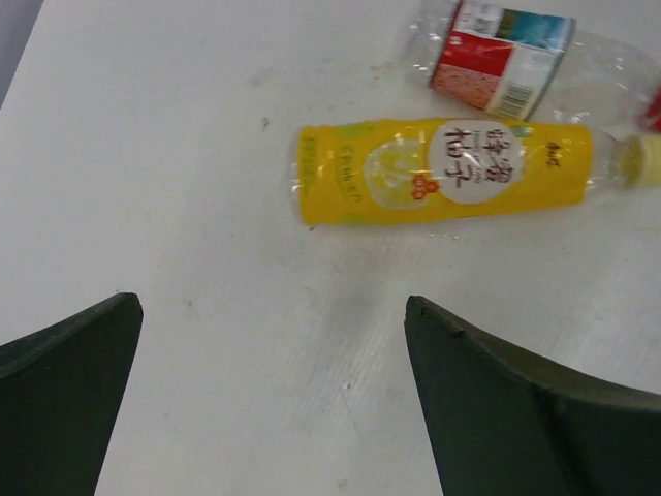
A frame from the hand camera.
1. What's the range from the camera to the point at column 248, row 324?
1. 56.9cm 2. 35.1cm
2
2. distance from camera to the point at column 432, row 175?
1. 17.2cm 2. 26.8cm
2
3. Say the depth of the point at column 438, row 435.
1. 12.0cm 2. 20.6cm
1
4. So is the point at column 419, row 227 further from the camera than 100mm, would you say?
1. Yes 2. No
1
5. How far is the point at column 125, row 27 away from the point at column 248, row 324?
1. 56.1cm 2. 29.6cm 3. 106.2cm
2
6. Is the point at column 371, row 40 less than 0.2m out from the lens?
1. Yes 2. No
2
